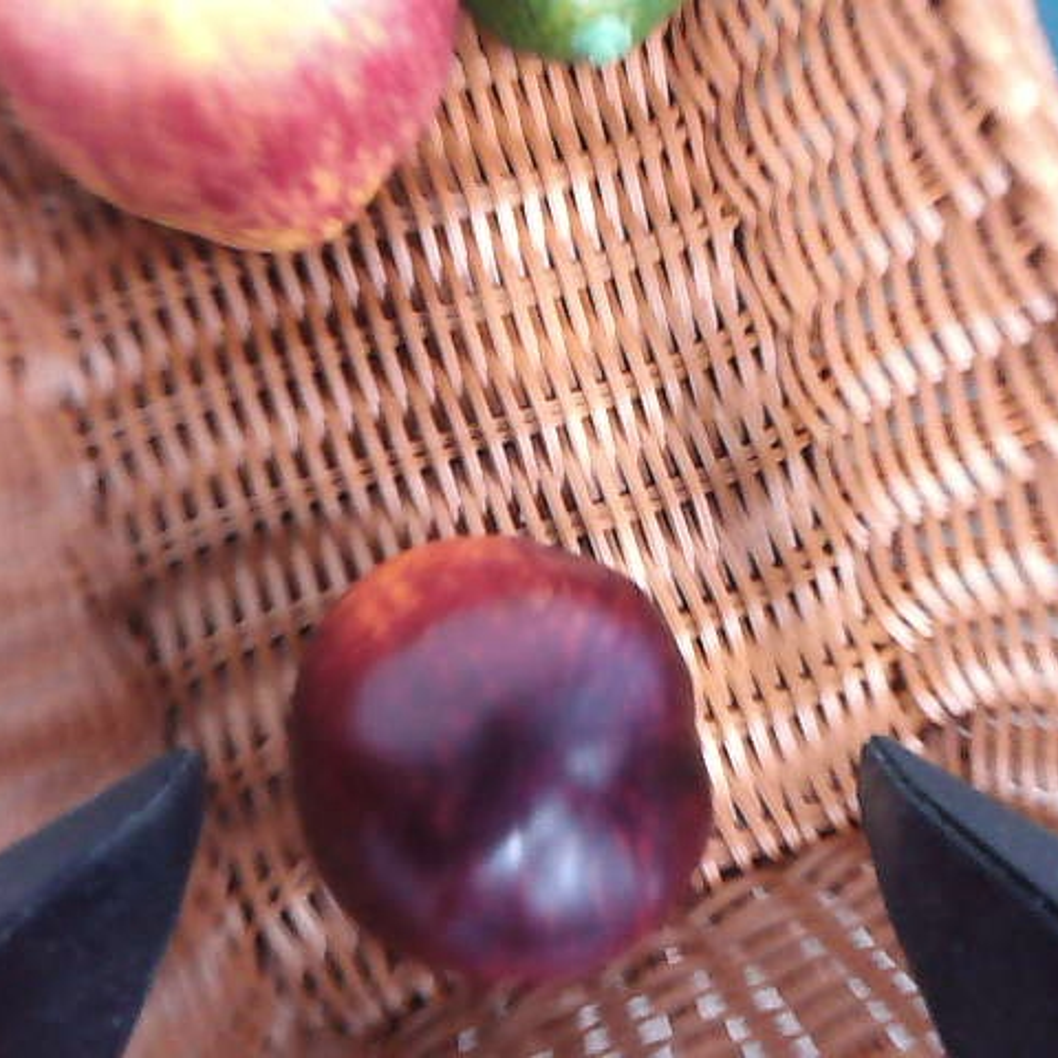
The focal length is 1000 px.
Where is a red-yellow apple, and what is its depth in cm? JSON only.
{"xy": [221, 100], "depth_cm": 13.1}
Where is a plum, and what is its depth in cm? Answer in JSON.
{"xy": [501, 757], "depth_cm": 12.5}
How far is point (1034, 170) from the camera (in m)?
0.147
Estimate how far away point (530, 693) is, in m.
0.127
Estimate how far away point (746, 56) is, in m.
0.185
